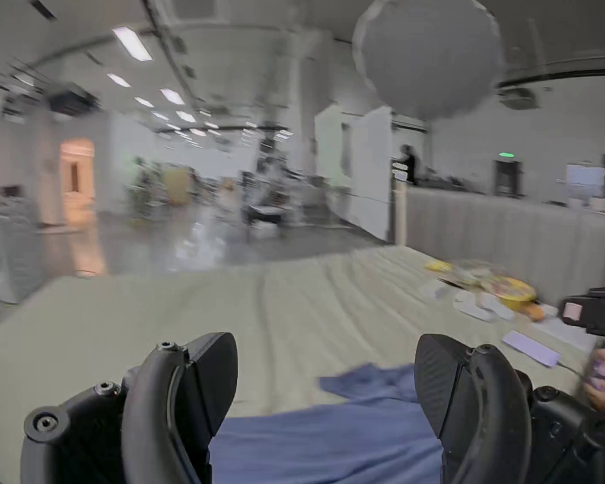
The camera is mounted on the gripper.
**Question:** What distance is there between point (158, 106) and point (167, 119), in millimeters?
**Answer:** approximately 525 mm

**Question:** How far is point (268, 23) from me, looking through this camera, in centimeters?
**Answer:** approximately 447.5 cm

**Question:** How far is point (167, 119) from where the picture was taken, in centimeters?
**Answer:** approximately 590.4 cm

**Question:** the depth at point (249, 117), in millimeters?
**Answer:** approximately 6575 mm

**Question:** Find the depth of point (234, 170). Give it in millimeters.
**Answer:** approximately 6743 mm

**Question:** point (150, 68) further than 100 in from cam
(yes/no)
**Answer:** yes

